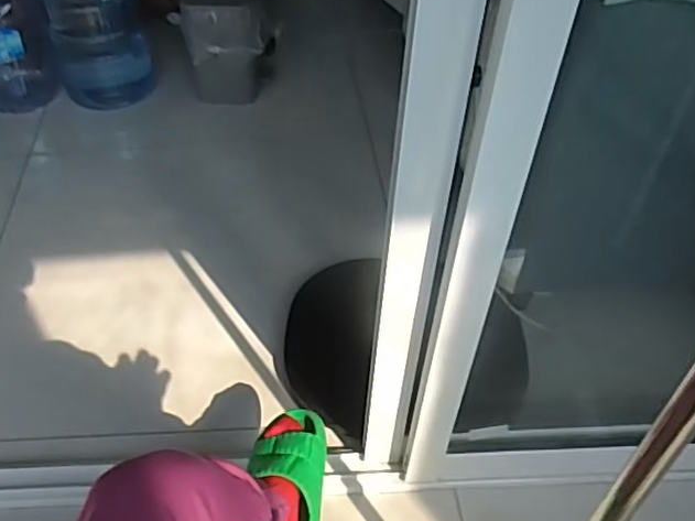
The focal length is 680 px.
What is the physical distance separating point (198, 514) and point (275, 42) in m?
1.76

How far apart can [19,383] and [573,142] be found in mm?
951

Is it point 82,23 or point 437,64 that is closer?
point 437,64

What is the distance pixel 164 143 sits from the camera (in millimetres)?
1761

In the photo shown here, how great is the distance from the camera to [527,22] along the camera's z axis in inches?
20.71

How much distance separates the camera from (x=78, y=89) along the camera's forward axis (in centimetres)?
175.5

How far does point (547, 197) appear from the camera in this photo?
115.0cm

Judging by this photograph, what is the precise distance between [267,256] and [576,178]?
1.792 ft

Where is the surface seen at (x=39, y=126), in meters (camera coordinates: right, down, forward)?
(-0.816, -0.354, 1.744)

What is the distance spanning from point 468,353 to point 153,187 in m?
1.02

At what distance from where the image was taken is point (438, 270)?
72.4cm

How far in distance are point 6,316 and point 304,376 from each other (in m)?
0.57

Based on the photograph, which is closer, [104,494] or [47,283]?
[104,494]

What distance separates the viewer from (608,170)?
1.08m

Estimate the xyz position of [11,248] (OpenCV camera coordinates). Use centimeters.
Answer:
(-66.9, -2.6, 128.0)

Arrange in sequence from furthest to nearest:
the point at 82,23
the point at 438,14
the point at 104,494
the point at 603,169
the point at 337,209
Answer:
1. the point at 82,23
2. the point at 337,209
3. the point at 603,169
4. the point at 438,14
5. the point at 104,494

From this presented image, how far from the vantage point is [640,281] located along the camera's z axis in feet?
3.76

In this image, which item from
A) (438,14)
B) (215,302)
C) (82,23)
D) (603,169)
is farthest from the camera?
(82,23)

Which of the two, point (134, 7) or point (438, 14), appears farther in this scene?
point (134, 7)

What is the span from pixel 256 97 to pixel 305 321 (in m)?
0.81

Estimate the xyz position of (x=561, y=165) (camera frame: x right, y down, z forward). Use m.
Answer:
(0.316, -0.136, 1.115)

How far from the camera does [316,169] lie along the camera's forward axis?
151.0cm

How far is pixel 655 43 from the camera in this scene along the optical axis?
93.2 cm
